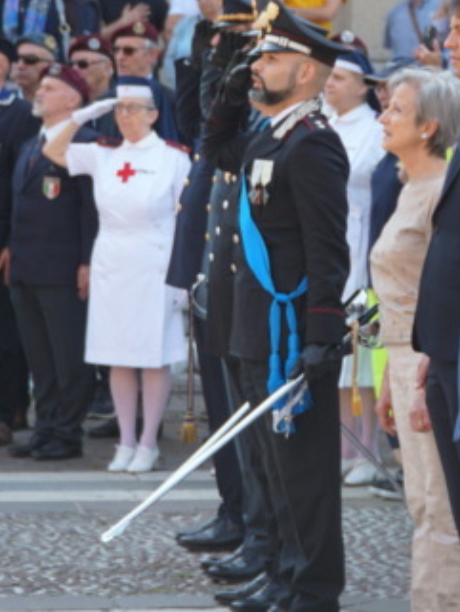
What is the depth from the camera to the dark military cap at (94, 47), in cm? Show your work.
Edge pixels: (68, 52), (111, 49)
Real span parallel to the image plane ≈ 20.1 cm
Span in the image = √((111 - 68)² + (52 - 49)²) = 43 px
Focal length ≈ 3180 px
Distance = focal length · real span / span in the image = 3180 · 20.1 / 43 = 1486.5 cm
